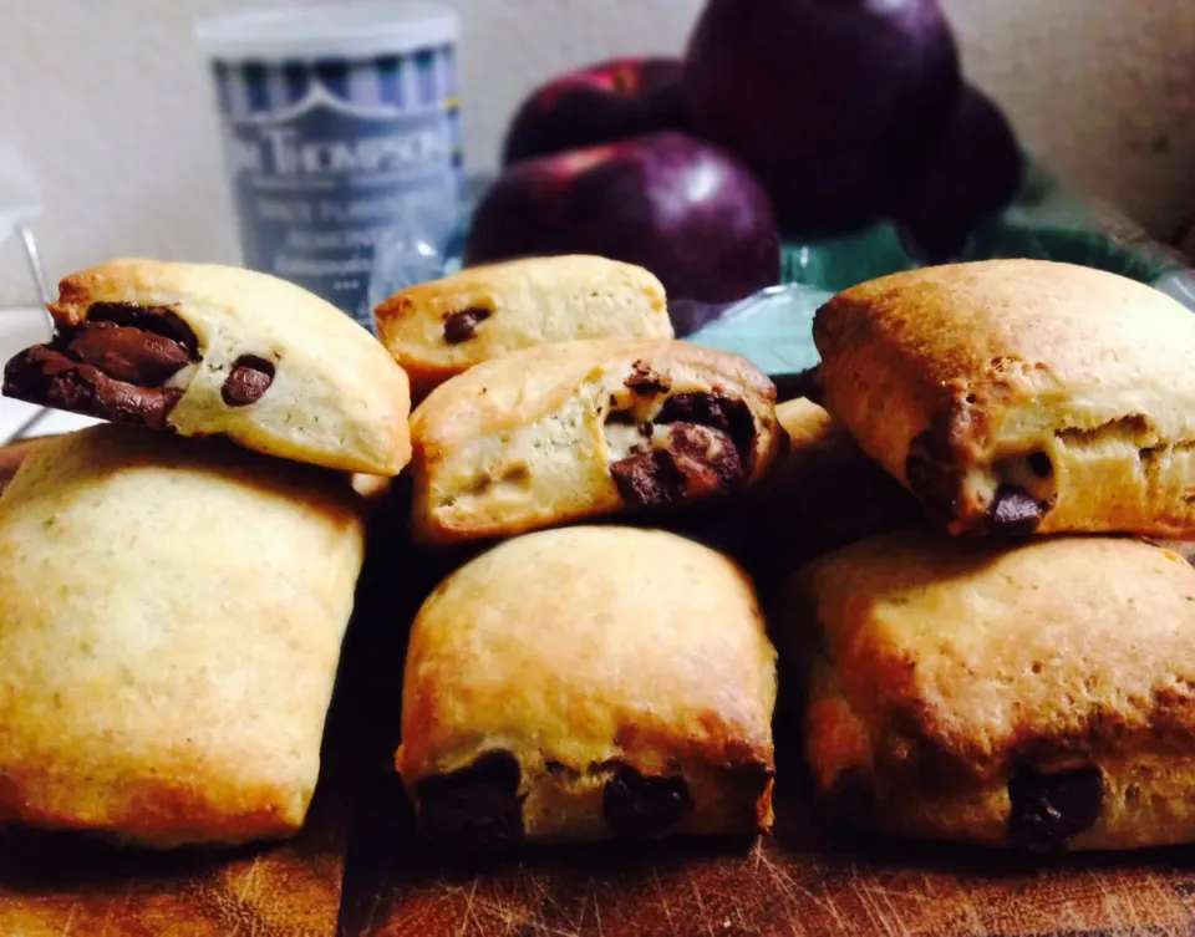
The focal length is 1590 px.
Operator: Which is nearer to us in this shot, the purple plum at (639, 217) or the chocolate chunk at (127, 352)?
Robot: chocolate chunk
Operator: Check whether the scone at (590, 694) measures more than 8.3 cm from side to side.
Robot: nope
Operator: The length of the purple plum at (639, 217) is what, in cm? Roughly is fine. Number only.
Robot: 7
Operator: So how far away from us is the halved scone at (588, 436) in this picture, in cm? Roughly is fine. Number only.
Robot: 27
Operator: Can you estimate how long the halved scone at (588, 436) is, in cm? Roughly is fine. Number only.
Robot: 6
